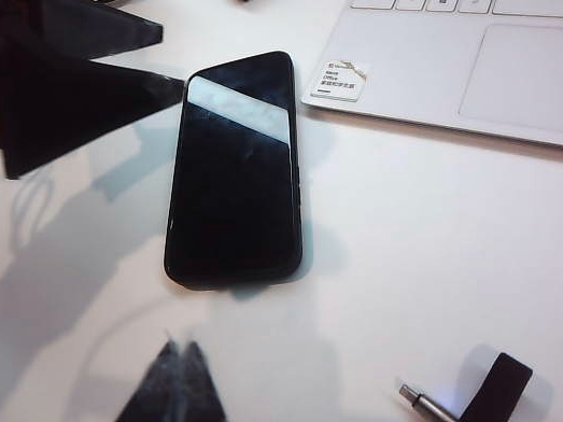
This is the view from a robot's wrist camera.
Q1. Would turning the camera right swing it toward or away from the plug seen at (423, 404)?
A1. Toward.

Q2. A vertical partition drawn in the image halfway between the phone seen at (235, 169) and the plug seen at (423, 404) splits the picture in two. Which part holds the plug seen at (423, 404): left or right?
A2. Right.

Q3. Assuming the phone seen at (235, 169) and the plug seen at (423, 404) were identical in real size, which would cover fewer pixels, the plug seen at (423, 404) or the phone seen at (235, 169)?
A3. The phone.

